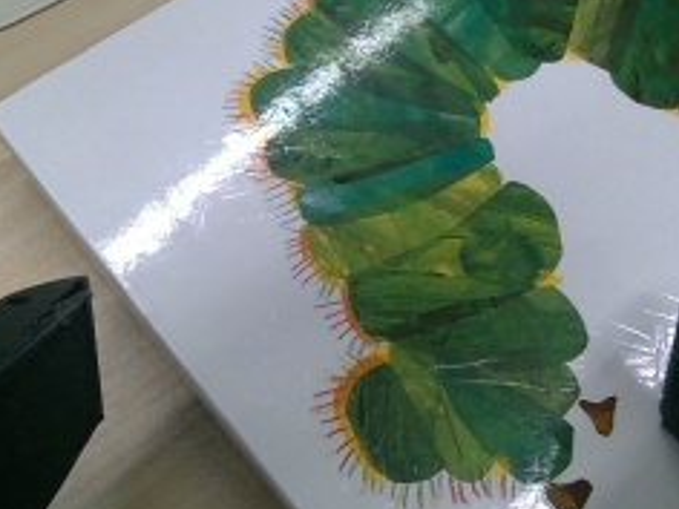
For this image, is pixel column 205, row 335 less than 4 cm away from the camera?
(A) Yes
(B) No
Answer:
B
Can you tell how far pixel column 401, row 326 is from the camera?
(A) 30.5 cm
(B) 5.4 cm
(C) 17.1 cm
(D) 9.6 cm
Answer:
D
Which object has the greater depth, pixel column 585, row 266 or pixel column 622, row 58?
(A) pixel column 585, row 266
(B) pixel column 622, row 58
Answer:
B
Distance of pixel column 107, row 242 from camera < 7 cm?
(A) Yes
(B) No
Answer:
B
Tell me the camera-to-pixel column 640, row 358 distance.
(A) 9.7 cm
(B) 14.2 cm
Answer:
A
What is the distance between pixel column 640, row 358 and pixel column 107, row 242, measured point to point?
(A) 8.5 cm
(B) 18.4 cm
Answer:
A
